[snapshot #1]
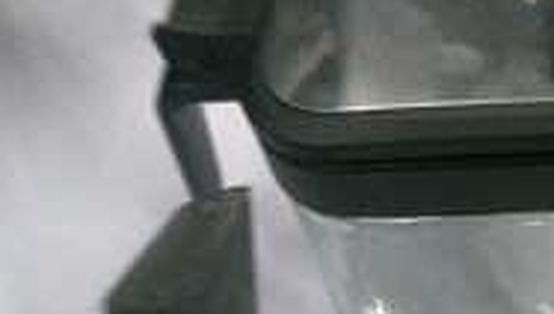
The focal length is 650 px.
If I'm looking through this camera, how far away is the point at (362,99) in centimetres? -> I'd estimate 10.6 cm.
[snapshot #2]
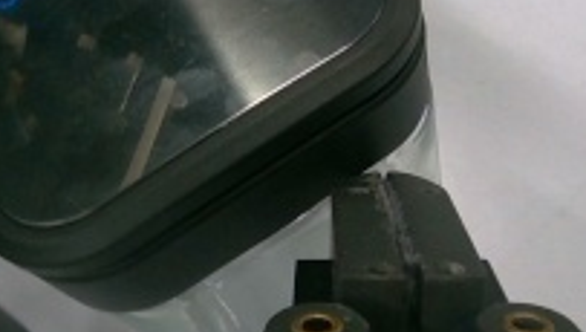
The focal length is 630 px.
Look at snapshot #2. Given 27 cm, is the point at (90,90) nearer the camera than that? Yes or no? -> yes
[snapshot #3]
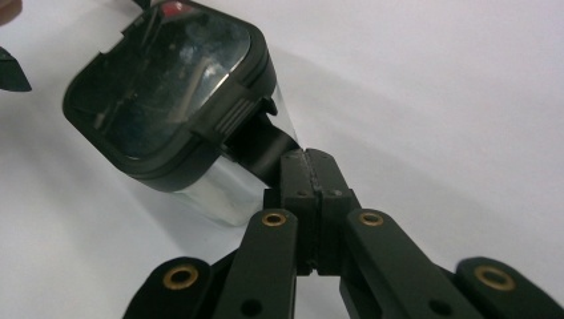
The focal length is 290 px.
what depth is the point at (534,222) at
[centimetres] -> Around 13.7 cm.
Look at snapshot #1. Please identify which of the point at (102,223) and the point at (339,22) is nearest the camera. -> The point at (339,22) is closest.
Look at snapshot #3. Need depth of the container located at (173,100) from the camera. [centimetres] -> It's roughly 11.0 cm from the lens.
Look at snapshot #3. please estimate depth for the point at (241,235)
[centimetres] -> Somewhere near 17.0 cm.
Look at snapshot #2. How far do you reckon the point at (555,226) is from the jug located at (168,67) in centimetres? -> I'd say 11.2 cm.
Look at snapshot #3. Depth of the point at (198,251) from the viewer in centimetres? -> Depth: 17.2 cm.
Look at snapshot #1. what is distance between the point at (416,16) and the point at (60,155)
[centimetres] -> 15.8 cm
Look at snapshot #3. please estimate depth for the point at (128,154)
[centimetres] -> Depth: 10.4 cm.
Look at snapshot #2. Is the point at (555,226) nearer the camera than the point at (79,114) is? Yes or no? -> no
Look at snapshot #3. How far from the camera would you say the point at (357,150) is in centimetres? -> 17.6 cm.
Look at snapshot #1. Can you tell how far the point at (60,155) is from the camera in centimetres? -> Somewhere near 23.6 cm.
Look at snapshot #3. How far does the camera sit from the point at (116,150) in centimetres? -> The camera is 10.6 cm from the point at (116,150).
